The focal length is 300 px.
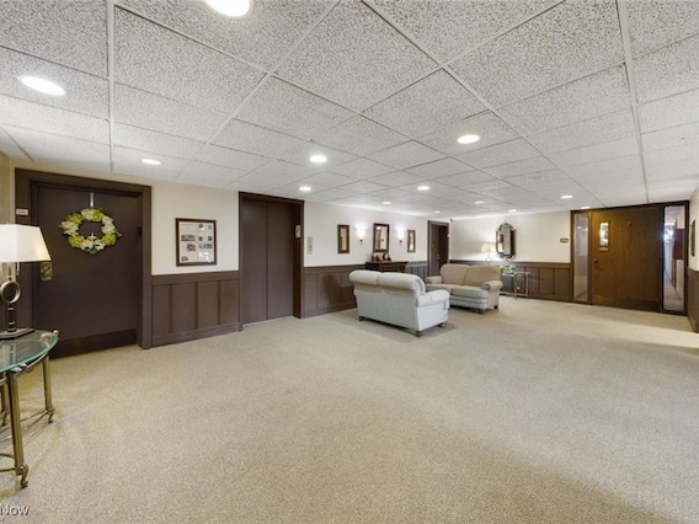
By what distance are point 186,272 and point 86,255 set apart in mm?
1153

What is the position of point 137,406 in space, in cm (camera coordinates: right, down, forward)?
(-182, 124, 262)

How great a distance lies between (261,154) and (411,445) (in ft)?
9.43

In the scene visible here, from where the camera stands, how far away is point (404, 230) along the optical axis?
8093 mm

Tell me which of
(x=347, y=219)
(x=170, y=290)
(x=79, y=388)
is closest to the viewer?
(x=79, y=388)

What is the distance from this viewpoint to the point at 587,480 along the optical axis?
1734mm

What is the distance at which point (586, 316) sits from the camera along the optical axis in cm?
584

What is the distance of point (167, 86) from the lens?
1804mm

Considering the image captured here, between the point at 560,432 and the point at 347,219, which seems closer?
the point at 560,432

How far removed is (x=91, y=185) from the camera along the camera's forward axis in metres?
3.82

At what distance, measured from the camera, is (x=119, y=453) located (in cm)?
203

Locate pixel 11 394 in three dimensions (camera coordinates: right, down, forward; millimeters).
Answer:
(-1987, 778, 1812)

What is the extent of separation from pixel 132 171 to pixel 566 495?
198 inches

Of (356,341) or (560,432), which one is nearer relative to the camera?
(560,432)

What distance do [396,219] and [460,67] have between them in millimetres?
6296

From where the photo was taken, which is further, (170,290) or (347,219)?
(347,219)

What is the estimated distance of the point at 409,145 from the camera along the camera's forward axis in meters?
2.81

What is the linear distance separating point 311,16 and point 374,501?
235 centimetres

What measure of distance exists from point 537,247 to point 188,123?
8.46 metres

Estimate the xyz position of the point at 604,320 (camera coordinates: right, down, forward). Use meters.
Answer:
(4.75, 1.09, 5.53)

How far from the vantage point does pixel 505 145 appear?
2.78 meters

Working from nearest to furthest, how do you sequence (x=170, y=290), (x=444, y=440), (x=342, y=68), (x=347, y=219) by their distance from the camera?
(x=342, y=68) → (x=444, y=440) → (x=170, y=290) → (x=347, y=219)

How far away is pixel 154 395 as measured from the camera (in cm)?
283
